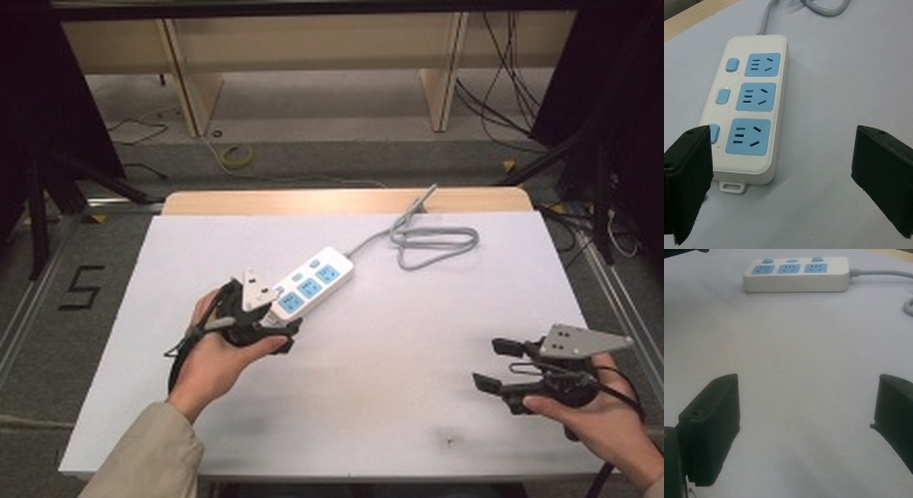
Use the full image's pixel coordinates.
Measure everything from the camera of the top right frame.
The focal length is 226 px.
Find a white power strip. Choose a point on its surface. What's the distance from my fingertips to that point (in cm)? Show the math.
Where the fingertips would meet: at (784, 139), depth ≈ 11.4 cm
White power strip: at (748, 106), depth ≈ 20.5 cm
Ahead = object depth − fingertip depth = 20.5 − 11.4 = 9.1 cm
Right of the fingertips ≈ -2.4 cm
Down from the fingertips ≈ -2.4 cm
Distance = √(ahead² + right² + down²) = √(9.1² + (-2.4)² + (-2.4)²) = 9.7 cm
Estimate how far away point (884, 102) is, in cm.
22.5
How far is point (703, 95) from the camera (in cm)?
26.3
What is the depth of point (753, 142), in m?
0.185
